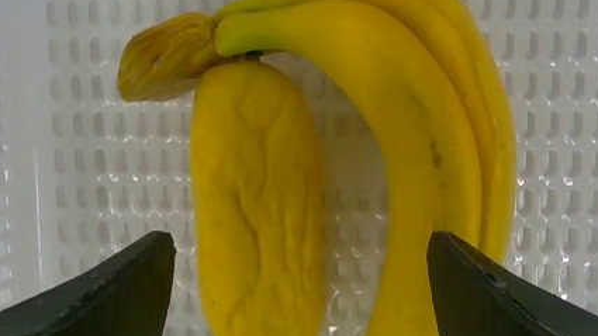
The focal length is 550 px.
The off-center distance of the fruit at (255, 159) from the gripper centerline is 1.5 centimeters to the left.
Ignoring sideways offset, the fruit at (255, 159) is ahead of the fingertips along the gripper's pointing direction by 3.9 centimeters.
